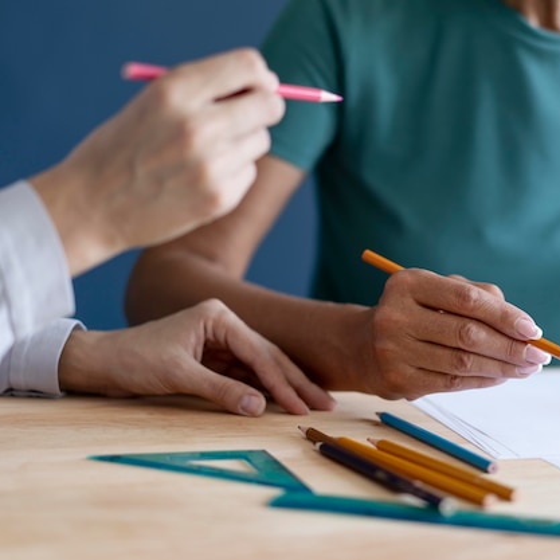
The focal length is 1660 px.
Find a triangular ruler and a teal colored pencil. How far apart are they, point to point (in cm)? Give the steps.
Triangular ruler: pixel (192, 466), depth: about 102.3 cm
Teal colored pencil: pixel (438, 442), depth: about 109.0 cm
Offset in the image plane: about 15.2 cm
Depth offset = 109.0 - 102.3 = 6.7 cm
Straight-line distance = sqrt(offset in the image plane^2 + depth offset^2) = sqrt(15.2^2 + 6.7^2) = 16.6 cm
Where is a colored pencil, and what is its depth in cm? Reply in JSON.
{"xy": [535, 343], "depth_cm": 112.6}
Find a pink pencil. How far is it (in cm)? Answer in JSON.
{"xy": [284, 89], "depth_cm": 101.8}
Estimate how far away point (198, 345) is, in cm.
119.9
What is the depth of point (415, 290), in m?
1.171
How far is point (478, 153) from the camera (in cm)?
158.4
